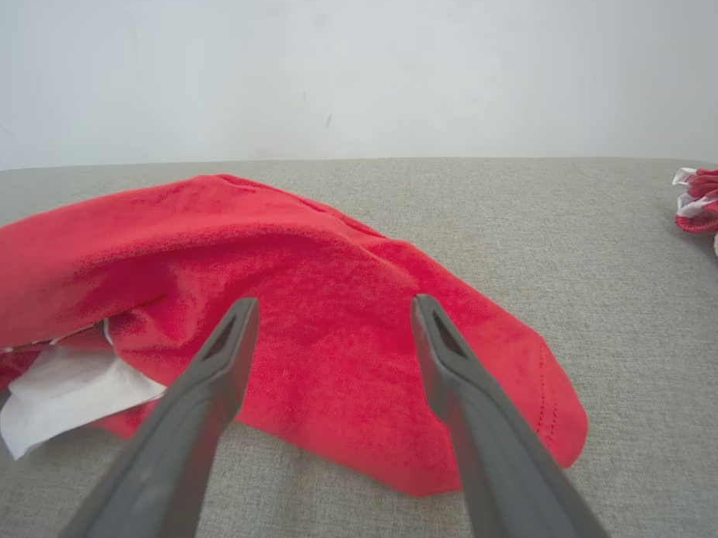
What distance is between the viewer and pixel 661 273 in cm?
24.2

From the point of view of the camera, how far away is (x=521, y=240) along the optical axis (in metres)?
0.274

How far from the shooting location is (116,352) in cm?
17.1

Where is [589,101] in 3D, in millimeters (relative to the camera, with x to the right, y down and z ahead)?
(312, -227, 529)

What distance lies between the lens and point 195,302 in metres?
0.167

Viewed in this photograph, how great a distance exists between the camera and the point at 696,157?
1.804ft

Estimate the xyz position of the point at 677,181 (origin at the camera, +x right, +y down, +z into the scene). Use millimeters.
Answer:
(241, -66, 289)

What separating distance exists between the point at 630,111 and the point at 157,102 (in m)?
0.683

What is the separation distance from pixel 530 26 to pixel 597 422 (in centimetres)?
50.3

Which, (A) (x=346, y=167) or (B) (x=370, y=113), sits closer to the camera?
(A) (x=346, y=167)

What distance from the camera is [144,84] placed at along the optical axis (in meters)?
0.574

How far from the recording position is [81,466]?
0.535 feet

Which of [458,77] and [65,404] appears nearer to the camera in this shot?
[65,404]

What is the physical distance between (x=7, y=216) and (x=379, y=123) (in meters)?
0.460

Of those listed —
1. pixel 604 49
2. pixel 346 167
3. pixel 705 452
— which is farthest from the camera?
pixel 604 49

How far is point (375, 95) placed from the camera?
554 millimetres

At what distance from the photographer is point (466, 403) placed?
7.5 centimetres

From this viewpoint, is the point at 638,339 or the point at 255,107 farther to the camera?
the point at 255,107

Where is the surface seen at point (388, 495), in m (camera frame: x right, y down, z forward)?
(0.012, 0.094, 0.151)

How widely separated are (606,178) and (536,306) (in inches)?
8.68

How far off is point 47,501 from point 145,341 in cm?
8.4

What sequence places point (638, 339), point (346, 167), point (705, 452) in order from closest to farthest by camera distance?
point (705, 452), point (638, 339), point (346, 167)

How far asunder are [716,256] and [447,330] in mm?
275
